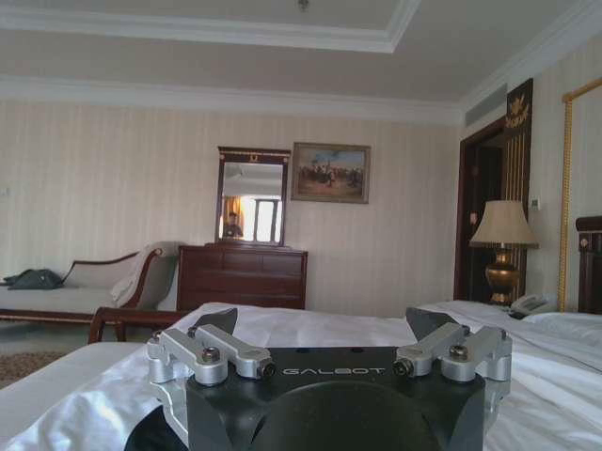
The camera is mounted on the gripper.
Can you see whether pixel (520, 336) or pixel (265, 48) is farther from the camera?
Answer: Pixel (265, 48)
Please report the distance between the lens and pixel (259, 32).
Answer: 2.77 meters
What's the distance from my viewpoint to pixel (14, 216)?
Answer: 3.62 meters
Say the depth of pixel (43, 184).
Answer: 3.64 meters
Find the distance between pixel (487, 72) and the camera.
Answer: 3.08 meters
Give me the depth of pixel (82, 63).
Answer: 3.26 meters
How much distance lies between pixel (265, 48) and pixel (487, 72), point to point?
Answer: 1.84 meters
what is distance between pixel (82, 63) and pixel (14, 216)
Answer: 1.65 meters
